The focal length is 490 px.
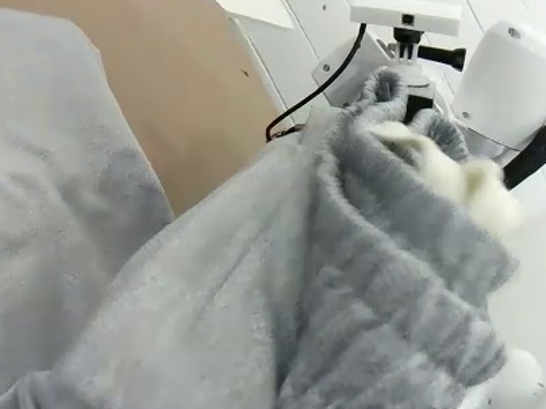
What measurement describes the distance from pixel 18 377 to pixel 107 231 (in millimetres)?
132

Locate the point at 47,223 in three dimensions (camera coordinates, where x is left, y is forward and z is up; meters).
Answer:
(0.140, 0.283, -0.013)

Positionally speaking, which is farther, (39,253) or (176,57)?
(176,57)

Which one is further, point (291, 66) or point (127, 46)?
point (291, 66)

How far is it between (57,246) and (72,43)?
0.19 metres

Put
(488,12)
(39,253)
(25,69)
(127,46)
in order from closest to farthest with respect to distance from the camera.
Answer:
(39,253)
(25,69)
(127,46)
(488,12)

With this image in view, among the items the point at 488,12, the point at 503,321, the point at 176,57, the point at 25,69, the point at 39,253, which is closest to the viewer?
the point at 39,253

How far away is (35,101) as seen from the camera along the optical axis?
31.1 centimetres

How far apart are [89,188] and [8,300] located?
11.6cm

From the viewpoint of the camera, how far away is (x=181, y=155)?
0.46 m

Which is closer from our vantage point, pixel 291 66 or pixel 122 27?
pixel 122 27

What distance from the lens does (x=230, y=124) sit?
0.59 m

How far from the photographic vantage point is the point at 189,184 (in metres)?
0.46

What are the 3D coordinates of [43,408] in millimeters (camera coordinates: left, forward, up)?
(119, 221, -108)

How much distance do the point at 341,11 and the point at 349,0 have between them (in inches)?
1.93

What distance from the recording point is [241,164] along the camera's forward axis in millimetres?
575

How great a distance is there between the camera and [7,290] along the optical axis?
23.7cm

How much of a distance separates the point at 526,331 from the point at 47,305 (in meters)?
2.10

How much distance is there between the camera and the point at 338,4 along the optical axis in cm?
161.6

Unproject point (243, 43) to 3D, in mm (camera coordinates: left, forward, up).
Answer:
(49, 790, 270)

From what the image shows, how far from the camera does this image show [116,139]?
0.38m

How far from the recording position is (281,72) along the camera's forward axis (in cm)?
173.3

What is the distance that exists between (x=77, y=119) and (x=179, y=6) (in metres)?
0.33
